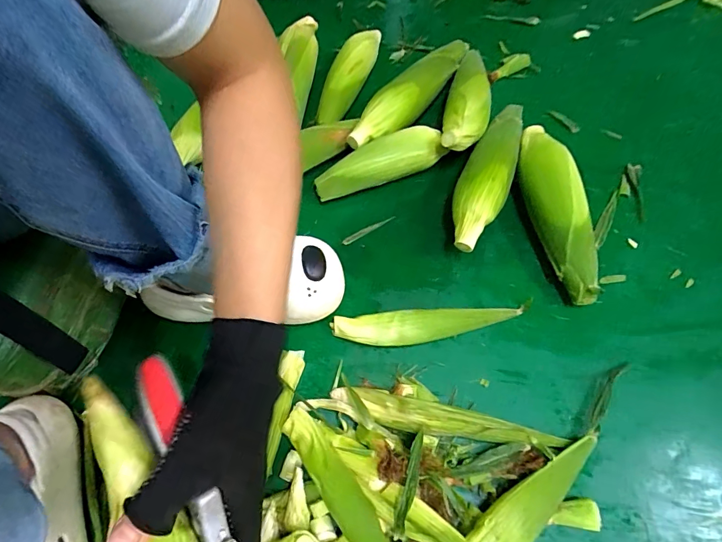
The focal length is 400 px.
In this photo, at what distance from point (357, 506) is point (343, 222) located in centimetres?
37.0

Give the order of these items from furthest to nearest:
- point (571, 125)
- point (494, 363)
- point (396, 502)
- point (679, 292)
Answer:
point (571, 125), point (679, 292), point (494, 363), point (396, 502)

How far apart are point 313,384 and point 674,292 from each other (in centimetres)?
48.8

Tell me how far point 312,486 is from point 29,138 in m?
0.388

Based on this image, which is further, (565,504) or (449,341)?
(449,341)

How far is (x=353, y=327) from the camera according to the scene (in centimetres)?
49.5

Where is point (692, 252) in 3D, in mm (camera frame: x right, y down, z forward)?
(456, -24, 593)

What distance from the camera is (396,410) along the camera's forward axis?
1.464 ft

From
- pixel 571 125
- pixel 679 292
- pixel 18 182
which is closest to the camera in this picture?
pixel 18 182

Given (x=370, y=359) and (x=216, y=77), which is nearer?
(x=216, y=77)

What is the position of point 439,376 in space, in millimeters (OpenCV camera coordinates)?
(95, 130, 497)

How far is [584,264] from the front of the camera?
1.678 ft

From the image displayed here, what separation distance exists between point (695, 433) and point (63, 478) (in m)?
0.693

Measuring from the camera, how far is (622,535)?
424 mm

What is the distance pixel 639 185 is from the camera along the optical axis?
24.93 inches

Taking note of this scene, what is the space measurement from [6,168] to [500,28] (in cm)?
88.2

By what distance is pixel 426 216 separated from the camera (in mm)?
614

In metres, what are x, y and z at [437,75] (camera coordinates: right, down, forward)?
(0.118, -0.304, 0.648)

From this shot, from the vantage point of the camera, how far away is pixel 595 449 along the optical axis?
0.457 metres

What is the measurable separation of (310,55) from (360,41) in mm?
88

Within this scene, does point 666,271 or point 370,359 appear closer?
point 370,359

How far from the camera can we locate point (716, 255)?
1.950ft

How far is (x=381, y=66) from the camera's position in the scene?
786mm
